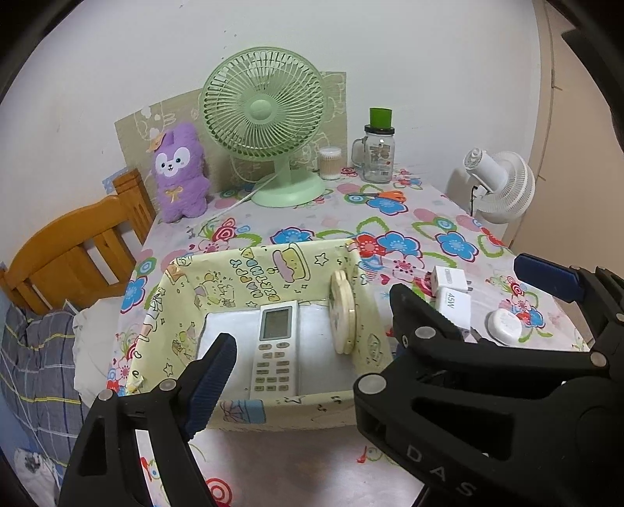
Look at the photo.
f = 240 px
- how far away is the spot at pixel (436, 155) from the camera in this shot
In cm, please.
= 69.2
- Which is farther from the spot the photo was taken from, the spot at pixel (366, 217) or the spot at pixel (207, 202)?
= spot at pixel (207, 202)
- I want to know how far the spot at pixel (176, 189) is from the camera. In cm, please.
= 43.8
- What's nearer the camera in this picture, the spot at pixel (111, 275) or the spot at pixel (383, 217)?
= spot at pixel (383, 217)
